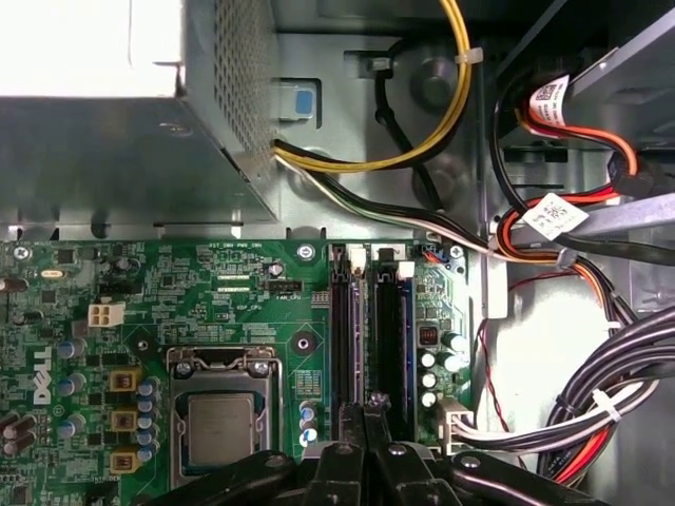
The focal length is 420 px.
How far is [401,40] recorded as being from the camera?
0.215 metres

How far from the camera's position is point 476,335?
212 millimetres

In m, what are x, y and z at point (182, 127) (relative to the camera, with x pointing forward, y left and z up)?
(0.071, 0.026, 0.023)

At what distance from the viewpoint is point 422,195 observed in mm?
214

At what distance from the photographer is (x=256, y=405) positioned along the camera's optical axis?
192 millimetres

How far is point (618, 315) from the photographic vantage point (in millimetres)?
168

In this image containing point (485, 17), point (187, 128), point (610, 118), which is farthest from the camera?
point (485, 17)

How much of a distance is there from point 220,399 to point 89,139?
14.3 centimetres

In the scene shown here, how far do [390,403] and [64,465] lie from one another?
0.153 m

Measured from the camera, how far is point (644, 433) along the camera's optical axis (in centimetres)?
22.1

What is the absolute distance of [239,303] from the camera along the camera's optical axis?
0.650 ft

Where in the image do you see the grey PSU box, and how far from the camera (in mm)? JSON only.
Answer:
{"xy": [96, 127], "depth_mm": 71}

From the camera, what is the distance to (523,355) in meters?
0.218

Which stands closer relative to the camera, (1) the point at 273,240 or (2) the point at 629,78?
(2) the point at 629,78

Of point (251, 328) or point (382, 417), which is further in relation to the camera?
point (251, 328)

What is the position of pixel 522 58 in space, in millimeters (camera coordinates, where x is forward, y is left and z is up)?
(184, -83, 89)

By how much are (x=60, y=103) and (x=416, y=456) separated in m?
0.098
